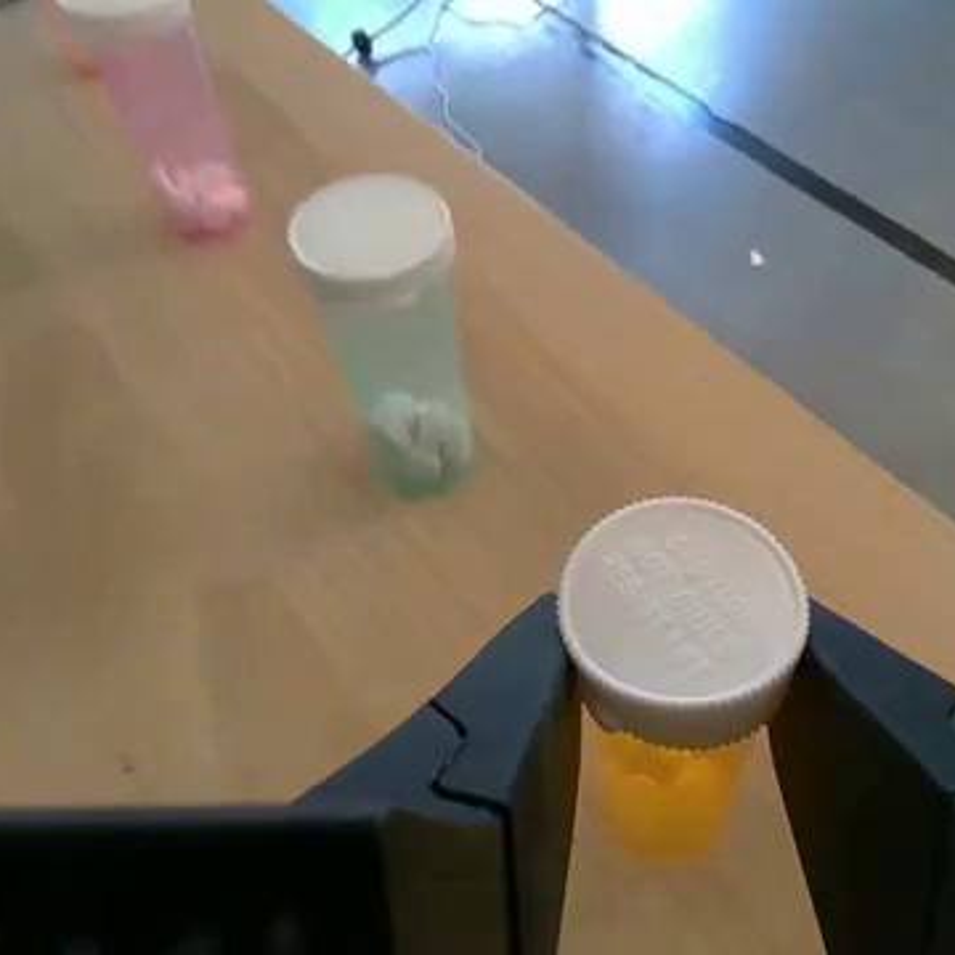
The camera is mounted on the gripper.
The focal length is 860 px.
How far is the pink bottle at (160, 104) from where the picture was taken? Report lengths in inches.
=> approx. 7.9 inches
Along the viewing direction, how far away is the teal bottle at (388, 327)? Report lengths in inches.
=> approx. 5.6 inches
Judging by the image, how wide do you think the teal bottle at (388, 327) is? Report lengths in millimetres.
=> approx. 23 millimetres
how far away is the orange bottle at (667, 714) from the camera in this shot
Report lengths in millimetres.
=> approx. 84 millimetres
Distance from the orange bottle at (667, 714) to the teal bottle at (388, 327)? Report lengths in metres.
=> approx. 0.086 metres
